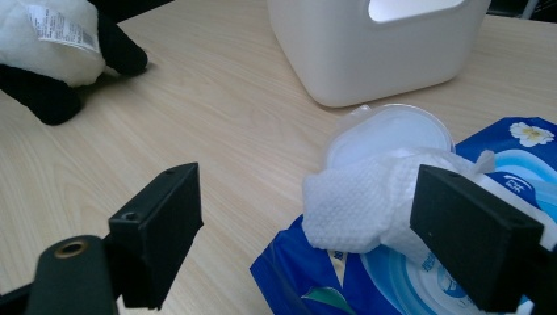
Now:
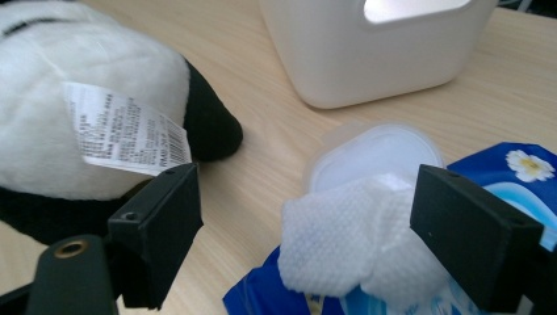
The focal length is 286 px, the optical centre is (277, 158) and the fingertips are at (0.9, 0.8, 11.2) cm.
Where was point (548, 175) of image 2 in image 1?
[549, 139]
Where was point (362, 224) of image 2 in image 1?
[379, 189]
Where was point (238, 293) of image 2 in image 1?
[265, 258]
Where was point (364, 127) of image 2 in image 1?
[374, 112]
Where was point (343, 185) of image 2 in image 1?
[358, 161]
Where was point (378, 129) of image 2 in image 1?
[387, 112]
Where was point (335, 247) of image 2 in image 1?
[355, 208]
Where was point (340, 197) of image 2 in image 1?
[356, 171]
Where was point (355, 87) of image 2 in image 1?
[363, 85]
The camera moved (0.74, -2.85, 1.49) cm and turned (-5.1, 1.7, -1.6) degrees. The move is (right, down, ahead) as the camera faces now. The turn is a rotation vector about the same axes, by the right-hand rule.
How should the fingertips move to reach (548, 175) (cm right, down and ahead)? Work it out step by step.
Same point in image 1: (549, 139)
Lens distortion: small
Corrected for the turn = (549, 139) rotated by (5.1, -1.7, 1.6) degrees = (536, 121)
Disparity in y = 121 - 175 = -54 px
Pixels from centre = 121 - 158 = -37 px
Depth = (focal length * move down - pixels from centre * move ahead) / disparity = (286 * (-2.85) - (-37) * 1.49) / (-54) = (-815.1 - (-55.13)) / (-54) = -759.97 / (-54) = 14.1 cm
Right of the camera = (x - centre x) * depth / focal length = (548 - 277) * 14.1 / 286 = 13.4 cm
Down from the camera = (y - centre y) * depth / focal length = (175 - 158) * 14.1 / 286 = 0.8 cm
Offset = (right, down, depth) - fingertips = (13.4, 0.8, 14.1) - (0.9, 0.8, 11.2) = (12.5, 0.0, 2.9) cm
Between the fingers? no
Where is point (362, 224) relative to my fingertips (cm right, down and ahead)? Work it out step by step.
Same point in image 1: (379, 189)
Lens distortion: small
Corrected for the turn = (379, 189) rotated by (5.1, -1.7, 1.6) degrees = (368, 166)
Disparity in y = 166 - 224 = -58 px
Pixels from centre = 166 - 158 = 8 px
Depth = (focal length * move down - pixels from centre * move ahead) / disparity = (286 * (-2.85) - 8 * 1.49) / (-58) = (-815.1 - 11.92) / (-58) = -827.02 / (-58) = 14.3 cm
Right of the camera = (x - centre x) * depth / focal length = (362 - 277) * 14.3 / 286 = 4.2 cm
Down from the camera = (y - centre y) * depth / focal length = (224 - 158) * 14.3 / 286 = 3.3 cm
Offset = (right, down, depth) - fingertips = (4.2, 3.3, 14.3) - (0.9, 0.8, 11.2) = (3.3, 2.5, 3.1) cm
Between the fingers? no
